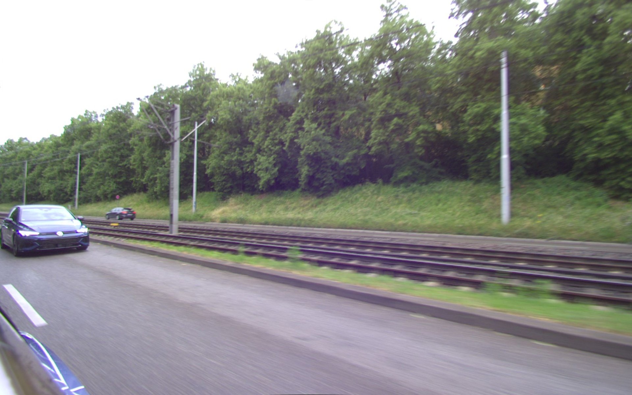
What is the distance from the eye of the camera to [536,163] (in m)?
28.7

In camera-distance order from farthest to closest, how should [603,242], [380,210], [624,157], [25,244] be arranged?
[380,210] → [624,157] → [603,242] → [25,244]

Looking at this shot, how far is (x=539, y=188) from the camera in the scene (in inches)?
836

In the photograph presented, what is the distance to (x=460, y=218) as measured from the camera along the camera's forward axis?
2055cm

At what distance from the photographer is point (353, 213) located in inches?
991

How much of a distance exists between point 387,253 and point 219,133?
109ft

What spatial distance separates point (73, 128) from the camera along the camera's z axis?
68087 mm

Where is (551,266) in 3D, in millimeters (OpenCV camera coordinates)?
(5804, 1649, 7931)

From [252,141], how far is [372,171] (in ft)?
47.3

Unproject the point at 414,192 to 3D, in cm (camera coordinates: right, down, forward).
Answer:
(813, -32, 2581)

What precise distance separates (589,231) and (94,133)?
2768 inches

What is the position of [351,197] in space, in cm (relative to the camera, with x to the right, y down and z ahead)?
(347, 13, 2845)

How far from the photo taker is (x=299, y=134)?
105 feet

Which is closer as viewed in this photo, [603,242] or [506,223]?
[603,242]

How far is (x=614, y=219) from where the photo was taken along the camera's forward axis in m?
16.7

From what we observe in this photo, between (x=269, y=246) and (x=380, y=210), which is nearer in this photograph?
(x=269, y=246)

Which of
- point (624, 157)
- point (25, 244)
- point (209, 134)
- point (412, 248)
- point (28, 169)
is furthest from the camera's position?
point (28, 169)

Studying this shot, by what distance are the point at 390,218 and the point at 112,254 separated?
57.8 ft

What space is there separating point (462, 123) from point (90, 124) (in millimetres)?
66847

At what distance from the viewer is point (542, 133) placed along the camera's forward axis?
748 inches

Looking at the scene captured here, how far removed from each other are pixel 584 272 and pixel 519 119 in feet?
51.2

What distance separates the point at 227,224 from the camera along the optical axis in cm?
3145

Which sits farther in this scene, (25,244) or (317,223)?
(317,223)
